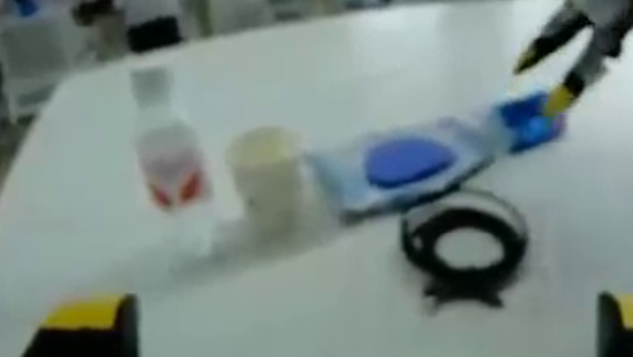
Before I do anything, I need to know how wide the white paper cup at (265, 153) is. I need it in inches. 2.3 inches
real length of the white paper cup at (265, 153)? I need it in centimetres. 10.2 centimetres
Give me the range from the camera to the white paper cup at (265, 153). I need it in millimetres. 351 millimetres
